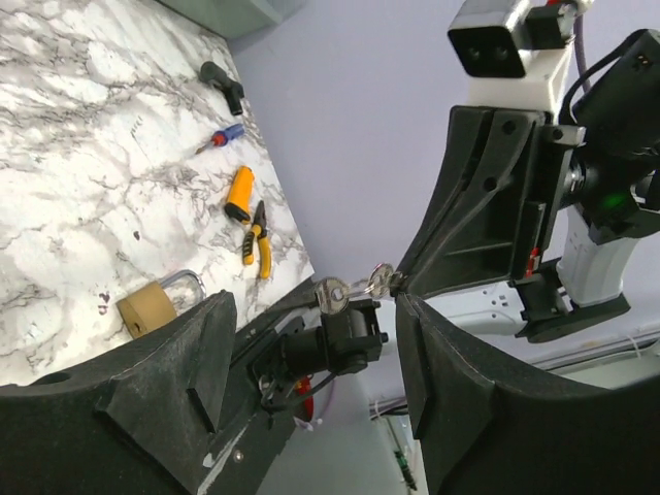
Question: For this photo, is the point at (611, 304) or the point at (103, 324) closer to the camera? Answer in a sentence.
Answer: The closer one is the point at (103, 324).

Question: For this photo, is the point at (175, 102) or the point at (431, 57) closer to the camera? Answer in a sentence.
Answer: The closer one is the point at (175, 102).

Question: For this photo, is the point at (501, 275) or the point at (127, 406) closer to the camera? Answer in a sentence.
Answer: The closer one is the point at (127, 406).

Question: Say the depth of the point at (476, 271). Answer in inches. Tell me briefly.
Answer: Depth: 9.9 inches.

